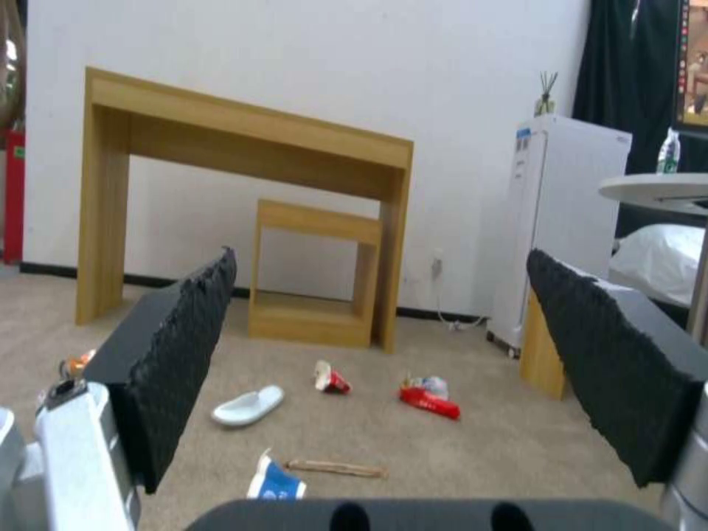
1. Pixel 484,234 vs pixel 22,287: is the first one nearer the camera? True or false?
false
2. I need to know which is nearer the camera, pixel 302,40 or pixel 475,177.
pixel 302,40
3. How far away from the viewer does pixel 426,157 sit, in meters? Just the number.
2.27
4. What's the length of the vector from pixel 16,175 to pixel 475,177, in meters? Just the number.
2.69
5. depth from camera for pixel 16,175
I need it in meters. Just the number.
1.91
6. Pixel 321,83 closer than 5 m to the lens? True or false?
true
7. Estimate, in the real 3D scene, the distance from pixel 302,40 to pixel 22,287. I need it in meters. Just the number.
1.70
